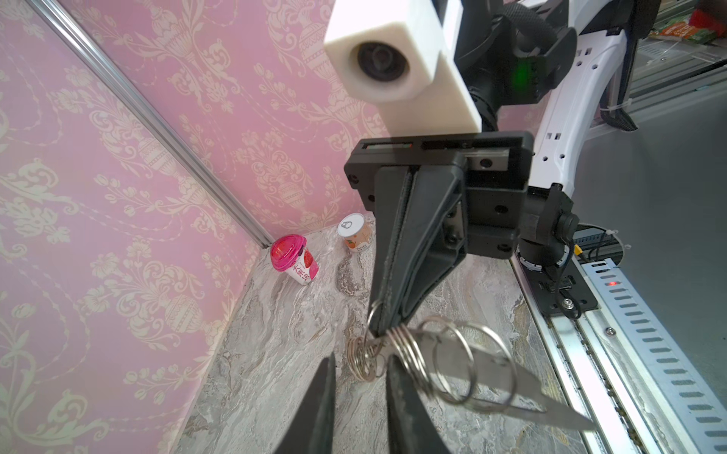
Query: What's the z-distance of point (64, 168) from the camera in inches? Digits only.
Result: 19.7
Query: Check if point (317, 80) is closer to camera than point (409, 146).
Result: no
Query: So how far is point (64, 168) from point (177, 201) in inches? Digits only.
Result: 8.4
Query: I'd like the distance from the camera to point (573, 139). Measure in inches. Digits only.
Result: 13.2
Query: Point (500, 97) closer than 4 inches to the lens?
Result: no
